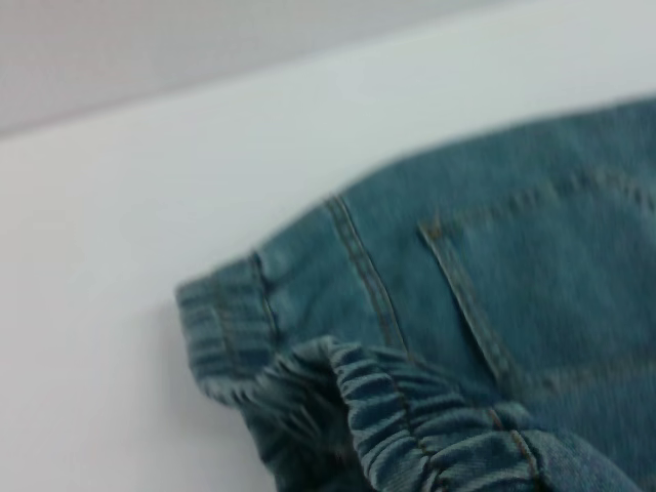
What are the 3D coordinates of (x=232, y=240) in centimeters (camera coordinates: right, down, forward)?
(-4.9, -0.5, 34.6)

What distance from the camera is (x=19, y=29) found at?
1.131ft

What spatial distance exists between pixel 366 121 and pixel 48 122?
19.9 cm

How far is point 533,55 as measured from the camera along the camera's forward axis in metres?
0.402

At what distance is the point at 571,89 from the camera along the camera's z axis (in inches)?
15.33

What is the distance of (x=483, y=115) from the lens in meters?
0.385

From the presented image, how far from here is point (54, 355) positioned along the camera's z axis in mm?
320

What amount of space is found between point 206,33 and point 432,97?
143 mm

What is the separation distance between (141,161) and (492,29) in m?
0.242

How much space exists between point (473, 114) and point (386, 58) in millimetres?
69

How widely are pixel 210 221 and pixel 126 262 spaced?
0.050 m

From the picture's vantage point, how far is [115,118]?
0.395 m

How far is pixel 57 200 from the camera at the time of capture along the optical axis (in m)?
0.367

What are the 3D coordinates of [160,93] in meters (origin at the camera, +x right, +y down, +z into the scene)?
(-0.102, -0.099, 0.400)

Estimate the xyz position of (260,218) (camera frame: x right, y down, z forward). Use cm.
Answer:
(-3.4, -1.7, 35.3)

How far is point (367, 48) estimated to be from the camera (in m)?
0.414

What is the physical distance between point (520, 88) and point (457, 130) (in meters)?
0.050

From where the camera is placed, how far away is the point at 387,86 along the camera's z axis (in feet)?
1.297
